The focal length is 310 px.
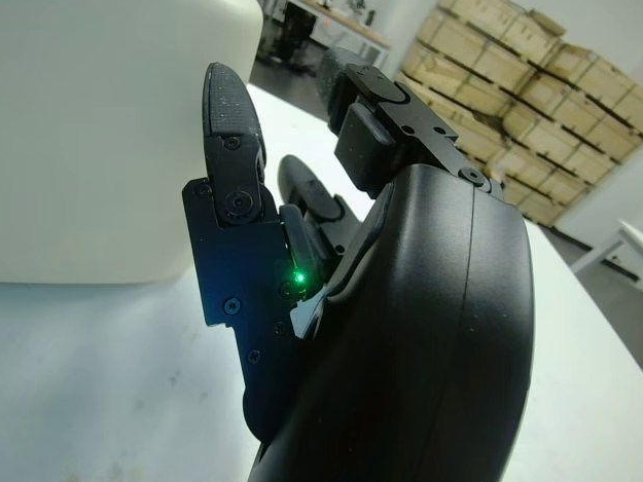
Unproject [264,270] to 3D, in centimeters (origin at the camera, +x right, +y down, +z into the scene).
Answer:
(-1.4, 0.7, 7.5)

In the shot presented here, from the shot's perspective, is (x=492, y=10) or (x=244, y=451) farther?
(x=492, y=10)

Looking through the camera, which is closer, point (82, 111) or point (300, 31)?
point (82, 111)

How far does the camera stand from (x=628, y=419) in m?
0.34

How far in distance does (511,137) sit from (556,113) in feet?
1.27

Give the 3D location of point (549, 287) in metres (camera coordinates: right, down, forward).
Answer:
(0.361, 0.073, 0.499)

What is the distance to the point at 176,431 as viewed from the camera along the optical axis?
0.16 m

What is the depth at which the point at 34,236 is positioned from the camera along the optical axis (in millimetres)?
137

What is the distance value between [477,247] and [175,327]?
189 mm

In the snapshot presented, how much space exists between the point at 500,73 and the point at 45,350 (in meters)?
3.68

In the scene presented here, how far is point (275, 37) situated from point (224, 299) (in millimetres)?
4287

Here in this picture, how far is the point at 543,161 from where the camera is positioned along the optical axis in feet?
9.99

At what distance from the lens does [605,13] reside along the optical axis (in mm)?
2596

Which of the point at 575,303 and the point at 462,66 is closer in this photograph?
the point at 575,303

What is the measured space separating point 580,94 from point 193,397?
363.0 centimetres

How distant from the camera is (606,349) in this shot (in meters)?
0.44

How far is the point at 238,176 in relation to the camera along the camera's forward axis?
0.08 meters

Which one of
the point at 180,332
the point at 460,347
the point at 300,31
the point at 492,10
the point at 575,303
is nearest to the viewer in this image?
the point at 460,347

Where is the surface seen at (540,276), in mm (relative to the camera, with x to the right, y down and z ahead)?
(356, 58, 512)

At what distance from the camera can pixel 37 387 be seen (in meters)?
0.14

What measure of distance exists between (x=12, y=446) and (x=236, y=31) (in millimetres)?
197

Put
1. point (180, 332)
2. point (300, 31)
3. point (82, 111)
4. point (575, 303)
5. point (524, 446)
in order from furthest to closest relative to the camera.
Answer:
point (300, 31) > point (575, 303) > point (524, 446) > point (180, 332) > point (82, 111)

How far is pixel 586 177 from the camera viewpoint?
3.05 m
